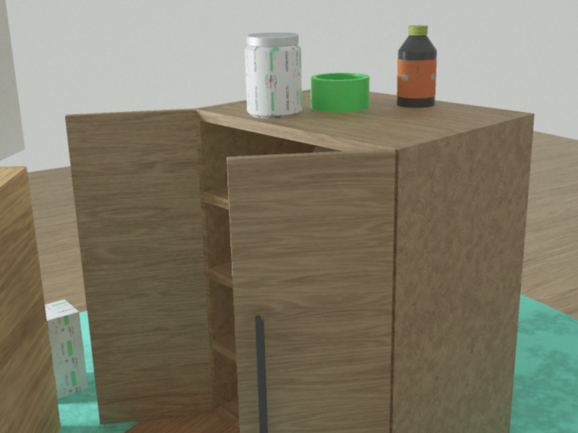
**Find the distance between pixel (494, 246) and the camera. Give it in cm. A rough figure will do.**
113 cm

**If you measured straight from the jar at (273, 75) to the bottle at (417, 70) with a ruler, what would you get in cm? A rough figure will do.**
23 cm

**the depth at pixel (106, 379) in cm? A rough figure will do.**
134 cm

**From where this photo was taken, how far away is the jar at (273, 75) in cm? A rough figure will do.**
110 cm

